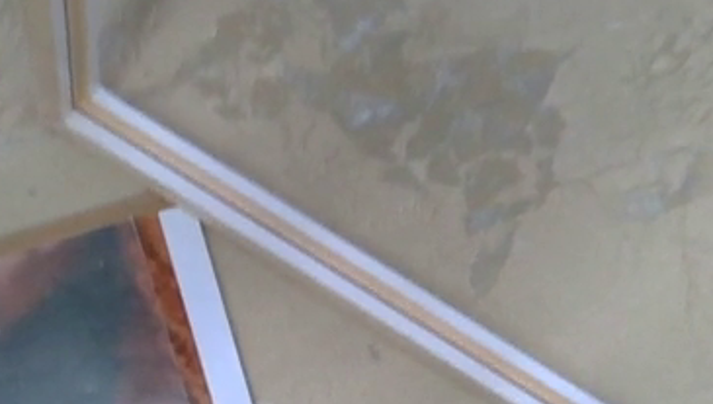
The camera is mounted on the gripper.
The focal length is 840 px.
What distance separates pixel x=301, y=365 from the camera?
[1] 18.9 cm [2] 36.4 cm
[2]
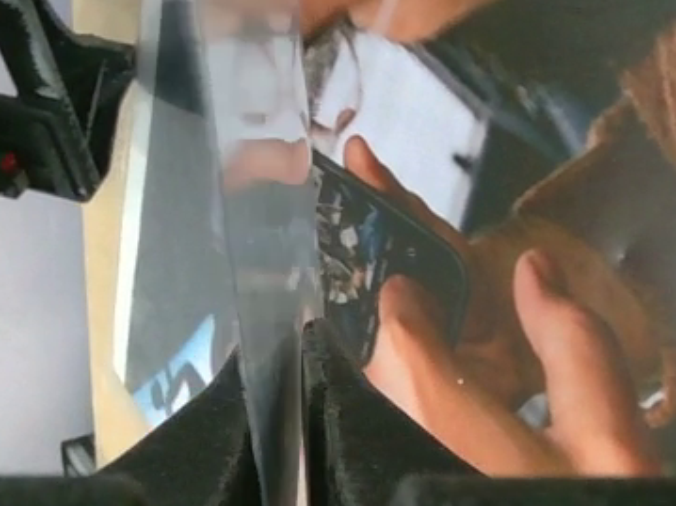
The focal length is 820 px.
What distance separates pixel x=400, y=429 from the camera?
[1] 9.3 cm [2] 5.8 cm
[1]
